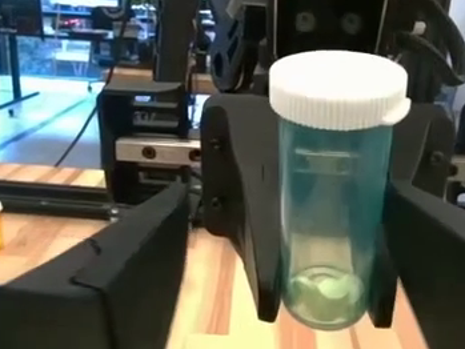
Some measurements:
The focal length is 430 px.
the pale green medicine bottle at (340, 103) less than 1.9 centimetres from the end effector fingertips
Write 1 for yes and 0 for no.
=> 0
